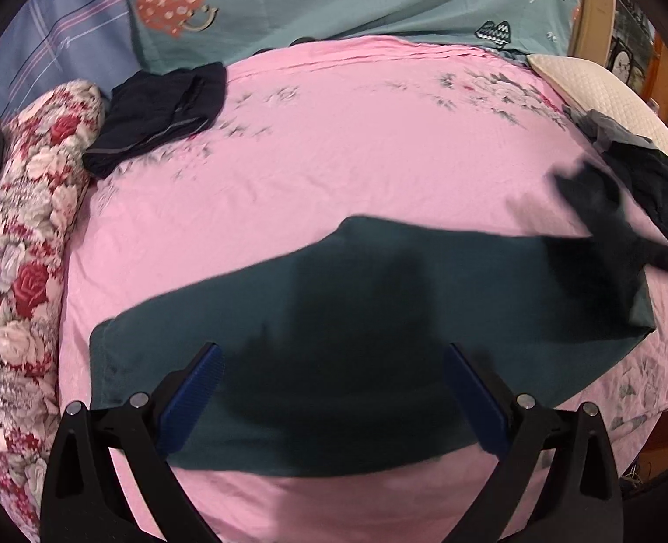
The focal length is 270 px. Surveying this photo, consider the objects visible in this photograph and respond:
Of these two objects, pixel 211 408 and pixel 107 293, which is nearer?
pixel 211 408

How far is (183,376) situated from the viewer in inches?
3.26

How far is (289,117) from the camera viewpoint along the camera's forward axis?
1.030 ft

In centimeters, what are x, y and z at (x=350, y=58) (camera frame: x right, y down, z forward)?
(3.2, -39.5, 38.9)

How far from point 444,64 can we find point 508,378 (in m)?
0.551

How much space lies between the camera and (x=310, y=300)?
187 mm

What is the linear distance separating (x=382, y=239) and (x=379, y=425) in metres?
0.132

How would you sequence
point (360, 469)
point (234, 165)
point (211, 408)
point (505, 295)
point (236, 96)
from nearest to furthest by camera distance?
1. point (360, 469)
2. point (211, 408)
3. point (505, 295)
4. point (234, 165)
5. point (236, 96)

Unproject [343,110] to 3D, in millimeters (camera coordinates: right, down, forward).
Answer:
(13, -212, 313)

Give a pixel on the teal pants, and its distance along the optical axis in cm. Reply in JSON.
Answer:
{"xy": [374, 322], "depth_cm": 18.1}

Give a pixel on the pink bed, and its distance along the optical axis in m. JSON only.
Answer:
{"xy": [374, 143], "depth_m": 0.279}

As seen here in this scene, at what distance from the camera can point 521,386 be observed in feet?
0.467

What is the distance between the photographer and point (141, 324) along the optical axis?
6.95 inches

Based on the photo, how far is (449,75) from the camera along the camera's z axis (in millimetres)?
366

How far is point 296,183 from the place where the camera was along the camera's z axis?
0.256 m

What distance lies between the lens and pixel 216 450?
14.1cm

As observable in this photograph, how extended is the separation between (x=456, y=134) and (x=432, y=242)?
0.188 m

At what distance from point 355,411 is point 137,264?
248 millimetres

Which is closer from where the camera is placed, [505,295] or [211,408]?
[211,408]
